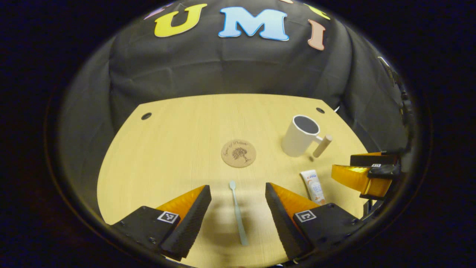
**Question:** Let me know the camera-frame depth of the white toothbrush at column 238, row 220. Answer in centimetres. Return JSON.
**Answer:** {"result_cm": 20.5}

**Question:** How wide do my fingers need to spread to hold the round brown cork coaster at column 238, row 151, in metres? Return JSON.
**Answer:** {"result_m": 0.104}

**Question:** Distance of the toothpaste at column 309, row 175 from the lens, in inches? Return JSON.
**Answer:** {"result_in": 10.7}

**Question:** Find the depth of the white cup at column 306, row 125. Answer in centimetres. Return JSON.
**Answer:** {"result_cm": 32.2}

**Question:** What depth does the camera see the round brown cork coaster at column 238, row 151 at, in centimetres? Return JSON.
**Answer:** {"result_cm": 35.4}

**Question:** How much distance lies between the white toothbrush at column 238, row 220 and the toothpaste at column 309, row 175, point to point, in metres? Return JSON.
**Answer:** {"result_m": 0.228}

